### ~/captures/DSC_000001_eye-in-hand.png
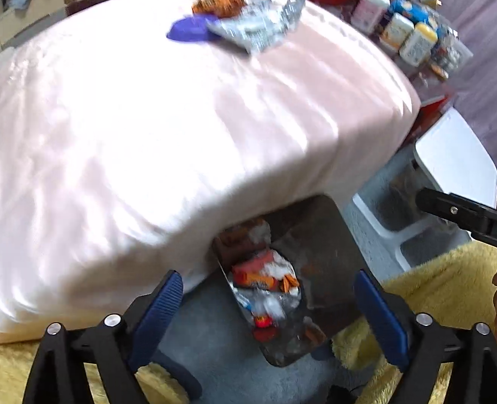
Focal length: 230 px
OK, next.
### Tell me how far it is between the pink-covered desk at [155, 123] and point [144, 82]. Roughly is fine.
Around 60 millimeters, point to point.

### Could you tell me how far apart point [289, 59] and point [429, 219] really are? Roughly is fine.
approx 503 millimeters

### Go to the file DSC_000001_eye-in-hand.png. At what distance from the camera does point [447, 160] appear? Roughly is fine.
About 426 millimeters.

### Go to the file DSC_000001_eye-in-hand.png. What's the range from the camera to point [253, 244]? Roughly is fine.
Point [253, 244] sits about 506 millimeters away.

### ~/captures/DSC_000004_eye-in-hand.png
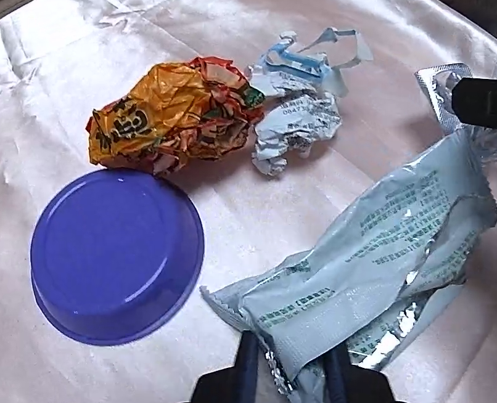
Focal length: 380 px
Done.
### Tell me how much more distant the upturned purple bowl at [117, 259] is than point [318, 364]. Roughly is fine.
Estimated 28 millimeters.

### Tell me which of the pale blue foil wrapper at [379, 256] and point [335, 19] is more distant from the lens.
Point [335, 19] is deeper.

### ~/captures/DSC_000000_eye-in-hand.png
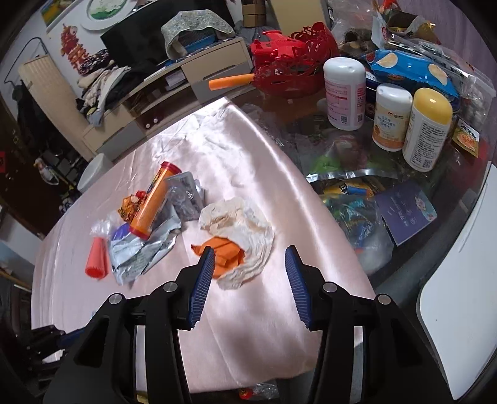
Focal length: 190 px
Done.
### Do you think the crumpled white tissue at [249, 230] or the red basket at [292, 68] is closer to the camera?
The crumpled white tissue is the nearer one.

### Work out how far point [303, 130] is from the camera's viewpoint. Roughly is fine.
About 334 millimeters.

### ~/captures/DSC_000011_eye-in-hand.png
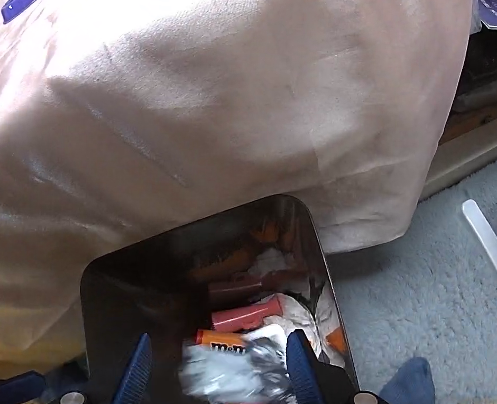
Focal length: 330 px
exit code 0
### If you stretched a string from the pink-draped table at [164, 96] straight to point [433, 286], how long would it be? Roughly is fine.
Looks like 416 millimeters.

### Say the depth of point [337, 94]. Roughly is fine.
It's about 153 millimeters away.

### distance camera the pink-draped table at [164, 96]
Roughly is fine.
Looks like 128 millimeters.

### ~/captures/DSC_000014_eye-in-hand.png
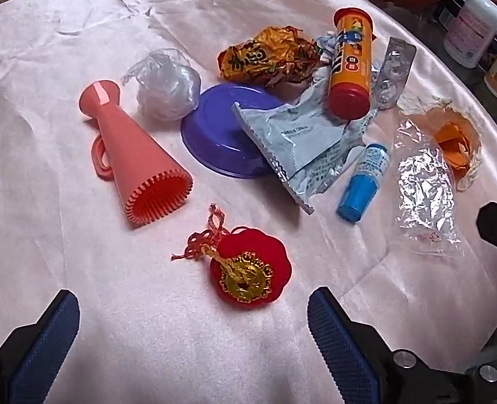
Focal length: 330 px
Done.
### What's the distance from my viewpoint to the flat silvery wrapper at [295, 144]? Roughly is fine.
179 millimeters.

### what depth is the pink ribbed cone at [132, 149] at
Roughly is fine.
The camera is 159 millimeters from the pink ribbed cone at [132, 149].

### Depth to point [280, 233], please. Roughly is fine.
Estimated at 187 millimeters.

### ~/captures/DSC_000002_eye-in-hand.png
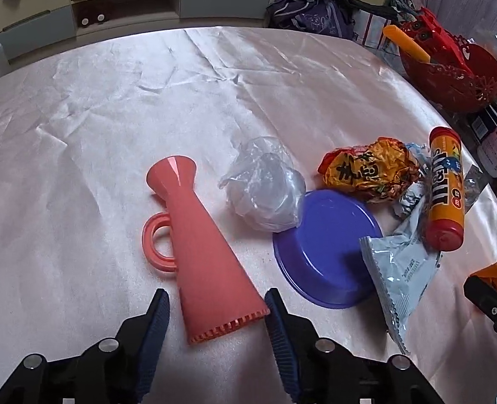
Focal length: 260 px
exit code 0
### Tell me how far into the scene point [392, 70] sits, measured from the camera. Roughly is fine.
Point [392, 70] sits about 321 millimeters away.

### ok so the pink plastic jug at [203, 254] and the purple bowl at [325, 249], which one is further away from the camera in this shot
Probably the purple bowl.

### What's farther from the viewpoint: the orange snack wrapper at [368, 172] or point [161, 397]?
The orange snack wrapper at [368, 172], I'd say.

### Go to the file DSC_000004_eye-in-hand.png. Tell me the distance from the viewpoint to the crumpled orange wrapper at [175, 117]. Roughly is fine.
It's about 136 millimeters away.

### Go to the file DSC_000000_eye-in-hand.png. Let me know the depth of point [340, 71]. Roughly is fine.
About 179 millimeters from the camera.

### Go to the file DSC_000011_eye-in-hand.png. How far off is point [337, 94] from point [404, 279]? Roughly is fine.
Just about 336 millimeters.

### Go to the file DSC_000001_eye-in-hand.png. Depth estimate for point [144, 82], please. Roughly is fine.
About 181 millimeters from the camera.

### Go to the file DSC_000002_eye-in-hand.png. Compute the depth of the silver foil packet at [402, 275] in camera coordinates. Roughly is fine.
The depth is 118 millimeters.

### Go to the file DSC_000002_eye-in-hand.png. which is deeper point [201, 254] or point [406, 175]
Point [406, 175] is farther.

